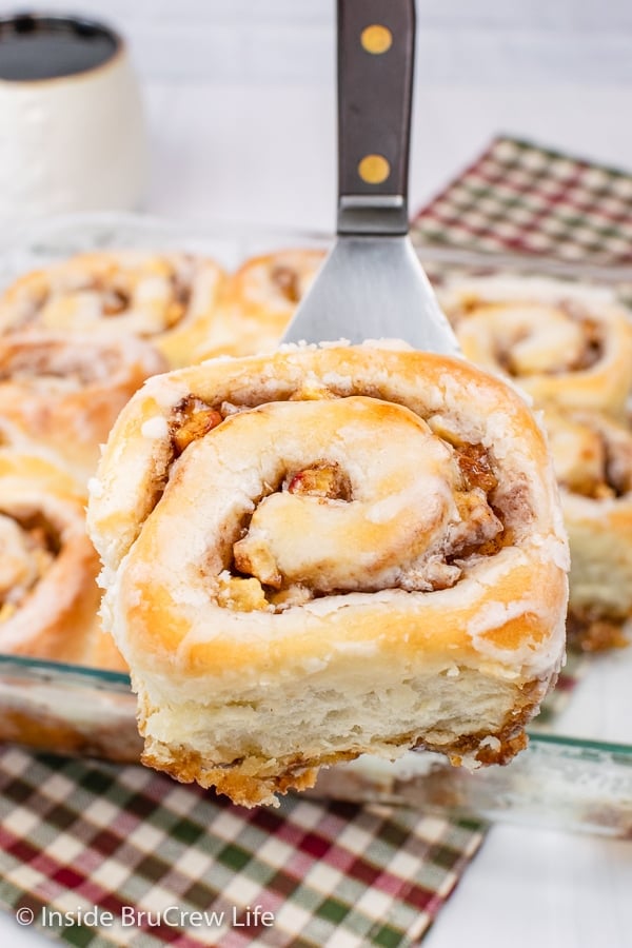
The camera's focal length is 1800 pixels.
If I'm looking through this camera, how far away is point 303,460 (metres)? Number only.
Answer:
0.339
the depth at the cinnamon roll at 329,563 (metres)? Number only.
Answer:
0.324
Compare point 362,144 with point 272,727: which one is closer to the camera?
Answer:
point 272,727
What's the distance to point 363,26 from the camera position (metres)? Number only.
Answer:
0.369
How far do you reckon point 303,460 is from the cinnamon roll at 329,563 (metres)? Number only.
Answer:
0.024
Point 272,727 and point 362,144: distance (metres)? Number only.
Answer:
0.128
